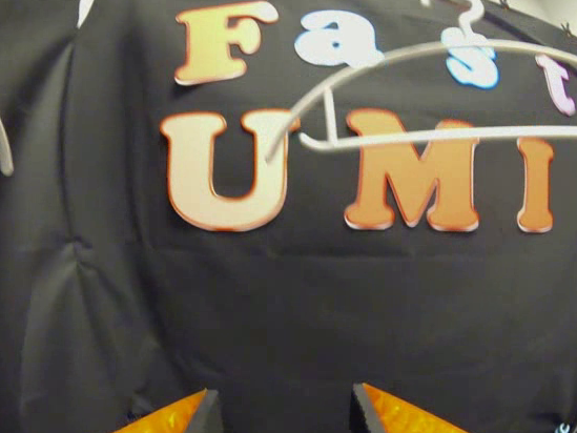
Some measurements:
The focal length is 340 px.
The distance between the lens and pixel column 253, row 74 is 30.5in.
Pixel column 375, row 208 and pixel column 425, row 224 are 5.0in apart.
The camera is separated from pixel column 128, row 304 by 30.2in.
